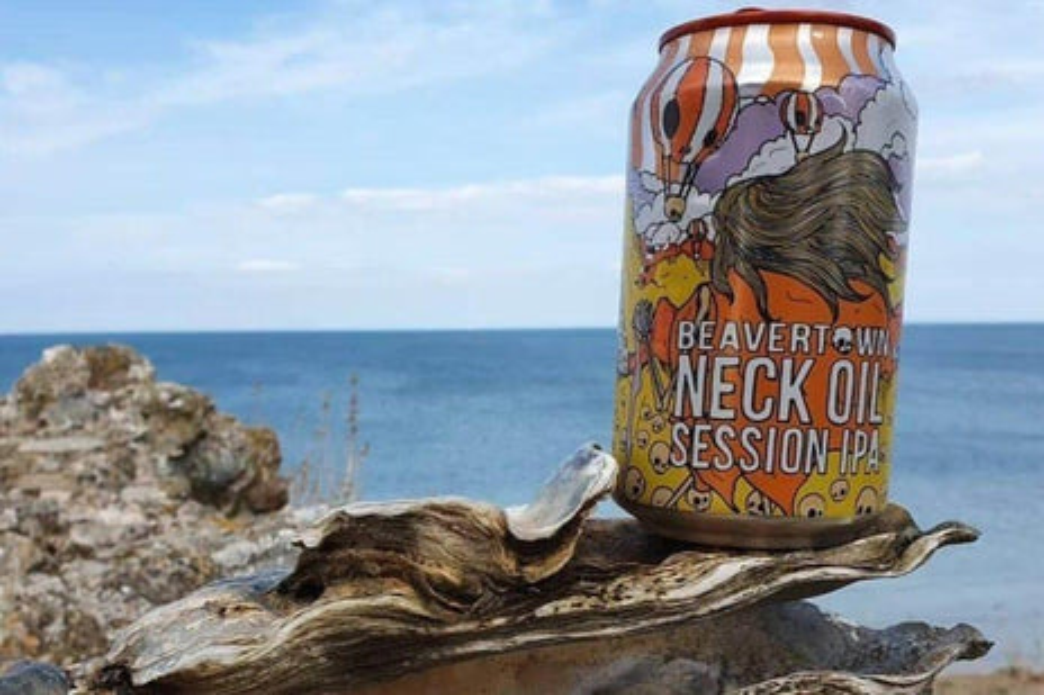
Tip to tip, the can lid at (779, 21) measures about 52 mm.
The distance of the can of beer at (763, 280) from the can lid at (779, 21) is about 58 mm.
The can of beer at (763, 280) measures 61 mm across.
The maximum extent of the driftwood at (520, 603) is roughly 183 mm.
The object referred to as the can of beer at (763, 280) is roughly 117 mm long.
